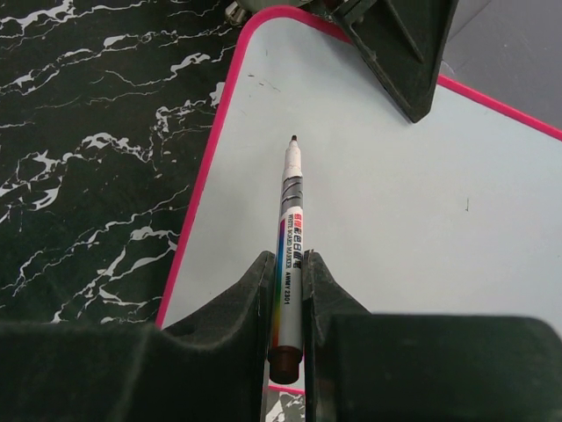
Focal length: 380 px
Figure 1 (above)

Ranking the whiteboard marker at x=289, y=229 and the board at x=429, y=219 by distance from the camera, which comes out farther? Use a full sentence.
Of the pair the whiteboard marker at x=289, y=229 and the board at x=429, y=219, the one farther out is the board.

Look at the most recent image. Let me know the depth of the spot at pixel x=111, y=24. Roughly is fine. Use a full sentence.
The photo places the spot at pixel x=111, y=24 at a depth of 445 mm.

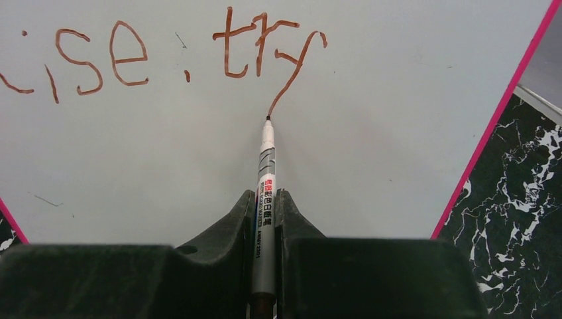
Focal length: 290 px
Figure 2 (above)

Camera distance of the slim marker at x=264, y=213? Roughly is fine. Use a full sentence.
The slim marker at x=264, y=213 is at a depth of 130 mm.

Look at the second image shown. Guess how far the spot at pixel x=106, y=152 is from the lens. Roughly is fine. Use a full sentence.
The camera sees the spot at pixel x=106, y=152 at a depth of 230 mm.

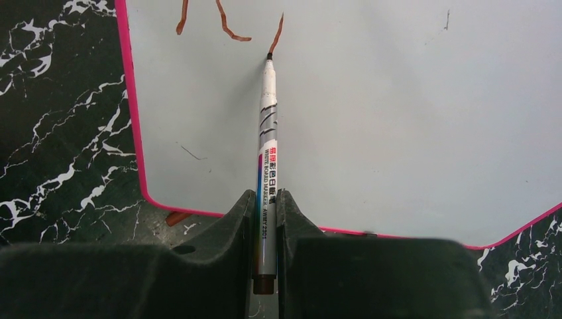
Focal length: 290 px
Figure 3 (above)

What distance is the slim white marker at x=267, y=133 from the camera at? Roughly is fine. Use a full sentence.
The camera sees the slim white marker at x=267, y=133 at a depth of 145 mm.

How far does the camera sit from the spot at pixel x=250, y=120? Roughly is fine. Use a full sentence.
The distance from the camera to the spot at pixel x=250, y=120 comes out to 213 mm.

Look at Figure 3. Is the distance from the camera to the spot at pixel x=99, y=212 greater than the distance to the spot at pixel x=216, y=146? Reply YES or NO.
YES

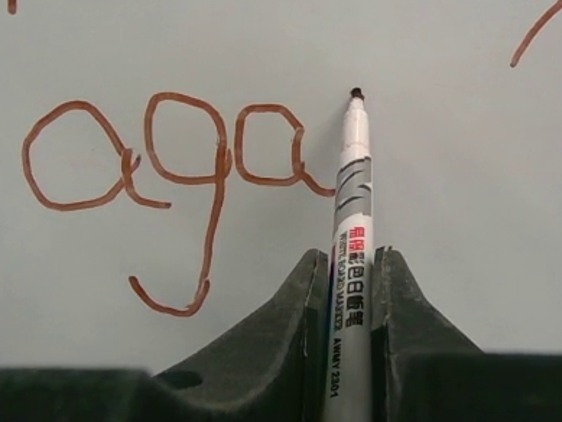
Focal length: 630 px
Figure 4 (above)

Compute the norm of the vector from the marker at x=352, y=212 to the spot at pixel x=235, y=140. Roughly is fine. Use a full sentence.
The vector from the marker at x=352, y=212 to the spot at pixel x=235, y=140 has a length of 68 mm.

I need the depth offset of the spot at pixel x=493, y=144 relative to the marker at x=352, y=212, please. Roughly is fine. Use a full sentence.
With the marker at x=352, y=212 set to zero depth, the spot at pixel x=493, y=144 sits at 53 mm.

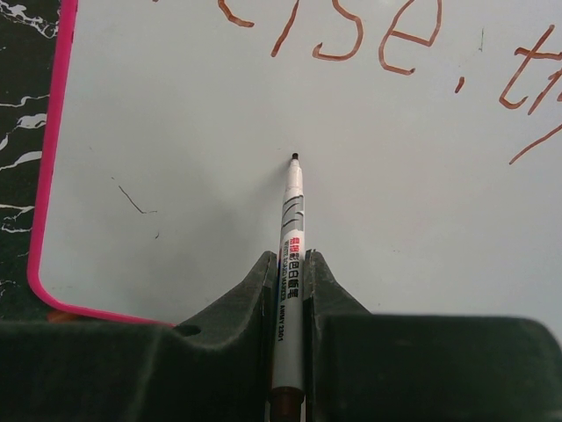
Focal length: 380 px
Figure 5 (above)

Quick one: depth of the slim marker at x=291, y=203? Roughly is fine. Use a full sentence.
The distance between the lens and the slim marker at x=291, y=203 is 171 mm.

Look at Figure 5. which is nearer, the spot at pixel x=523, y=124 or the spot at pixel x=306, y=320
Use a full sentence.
Between the spot at pixel x=523, y=124 and the spot at pixel x=306, y=320, the lens is nearest to the spot at pixel x=306, y=320.

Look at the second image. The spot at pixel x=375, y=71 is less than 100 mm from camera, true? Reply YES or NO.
NO

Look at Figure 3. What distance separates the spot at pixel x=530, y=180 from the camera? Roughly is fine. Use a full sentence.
From the lens, the spot at pixel x=530, y=180 is about 266 mm away.

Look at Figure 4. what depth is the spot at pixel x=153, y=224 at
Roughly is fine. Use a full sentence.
The depth of the spot at pixel x=153, y=224 is 226 mm.

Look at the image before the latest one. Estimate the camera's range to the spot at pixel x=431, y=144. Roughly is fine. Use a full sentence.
Along the camera's viewing axis, the spot at pixel x=431, y=144 is 209 mm out.

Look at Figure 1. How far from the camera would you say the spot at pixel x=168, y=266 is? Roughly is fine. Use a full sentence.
The estimated depth of the spot at pixel x=168, y=266 from the camera is 382 mm.

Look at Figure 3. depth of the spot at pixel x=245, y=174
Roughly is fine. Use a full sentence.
The spot at pixel x=245, y=174 has a depth from the camera of 255 mm.

